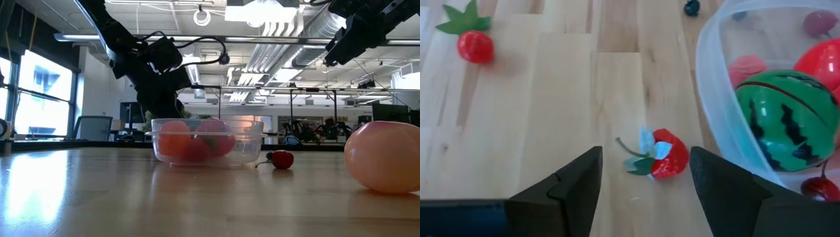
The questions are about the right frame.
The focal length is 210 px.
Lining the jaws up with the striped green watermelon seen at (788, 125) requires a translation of 72 mm right and 15 mm up.
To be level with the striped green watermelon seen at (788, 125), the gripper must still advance 7 mm.
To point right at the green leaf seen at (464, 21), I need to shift 153 mm left and 73 mm up.
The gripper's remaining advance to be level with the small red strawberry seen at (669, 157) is 21 mm.
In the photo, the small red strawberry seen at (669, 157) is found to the right of the gripper.
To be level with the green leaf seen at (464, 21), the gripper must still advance 101 mm.
